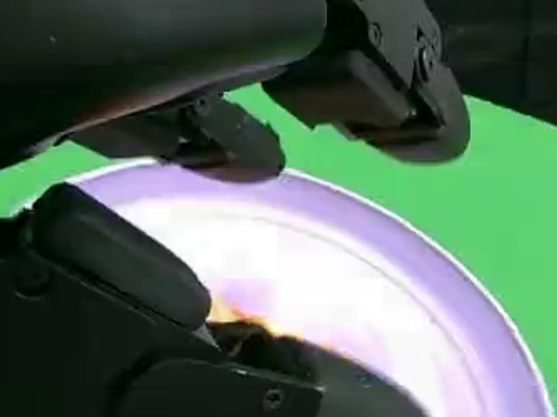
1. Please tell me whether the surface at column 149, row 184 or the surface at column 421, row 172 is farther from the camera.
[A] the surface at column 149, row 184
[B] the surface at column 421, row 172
[B] the surface at column 421, row 172
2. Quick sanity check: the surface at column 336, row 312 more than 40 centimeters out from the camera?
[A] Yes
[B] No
[B] No
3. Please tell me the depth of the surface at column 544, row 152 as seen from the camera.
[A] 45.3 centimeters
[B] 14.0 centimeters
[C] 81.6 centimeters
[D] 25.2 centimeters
[A] 45.3 centimeters
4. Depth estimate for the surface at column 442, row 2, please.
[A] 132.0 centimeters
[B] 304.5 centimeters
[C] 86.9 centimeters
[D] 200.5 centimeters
[C] 86.9 centimeters
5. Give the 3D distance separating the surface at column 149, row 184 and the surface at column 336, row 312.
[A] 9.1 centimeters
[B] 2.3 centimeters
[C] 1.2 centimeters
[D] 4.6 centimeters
[A] 9.1 centimeters
